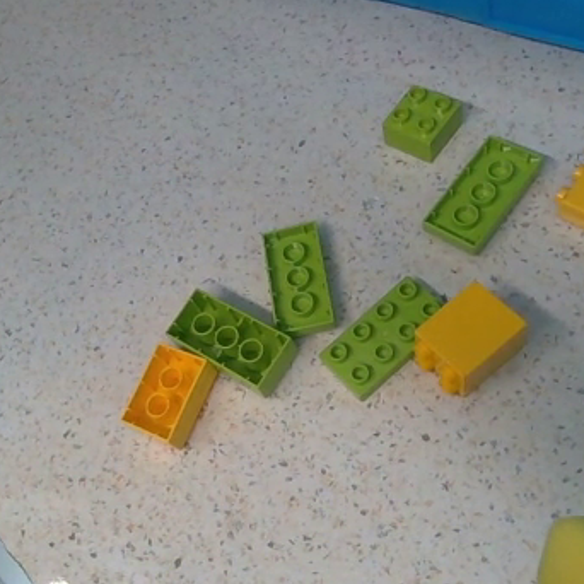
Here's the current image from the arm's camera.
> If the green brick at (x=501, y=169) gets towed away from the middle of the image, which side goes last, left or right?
Left
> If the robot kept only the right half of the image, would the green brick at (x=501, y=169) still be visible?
Yes
